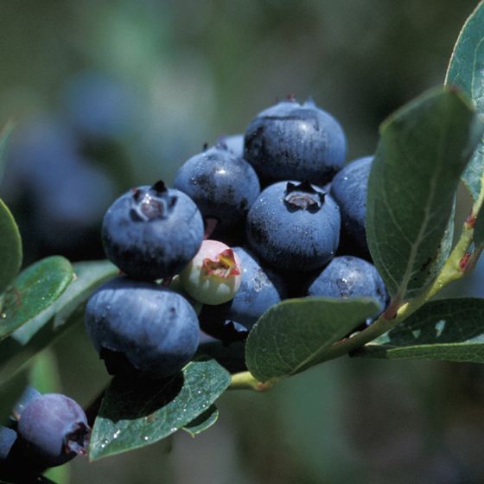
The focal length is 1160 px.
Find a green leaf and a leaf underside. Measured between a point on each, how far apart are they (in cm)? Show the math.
Green leaf: at (155, 408), depth ≈ 15.1 cm
Leaf underside: at (418, 187), depth ≈ 13.9 cm
Gap across the image ≈ 4.3 cm
Depth gap = 15.1 − 13.9 = 1.2 cm
Distance = √(gap across the image² + depth gap²) = √(4.3² + 1.2²) = 4.5 cm
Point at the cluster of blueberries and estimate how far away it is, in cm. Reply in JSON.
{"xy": [232, 241], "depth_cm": 16.9}
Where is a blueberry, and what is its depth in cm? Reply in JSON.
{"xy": [142, 328], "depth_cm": 14.4}
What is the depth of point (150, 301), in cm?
14.5
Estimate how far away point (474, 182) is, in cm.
16.0
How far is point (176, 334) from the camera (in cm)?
14.6
